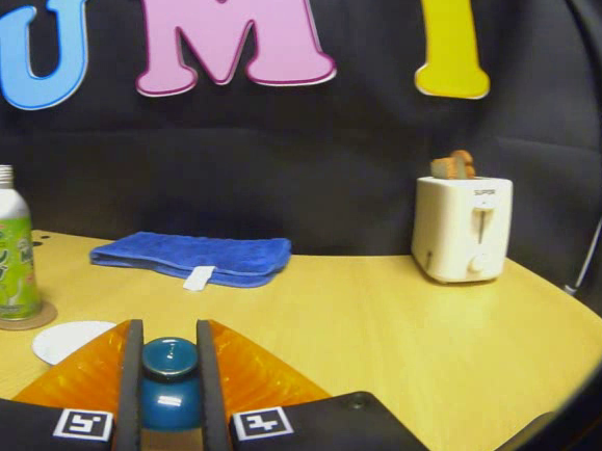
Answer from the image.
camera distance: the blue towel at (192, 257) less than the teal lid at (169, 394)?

nope

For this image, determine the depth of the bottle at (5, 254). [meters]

0.229 meters

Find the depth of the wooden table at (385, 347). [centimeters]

30.9 centimeters

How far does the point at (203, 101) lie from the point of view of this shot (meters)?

0.546 meters

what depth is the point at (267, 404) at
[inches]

3.4 inches

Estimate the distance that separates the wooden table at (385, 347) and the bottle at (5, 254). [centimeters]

39.0 centimeters

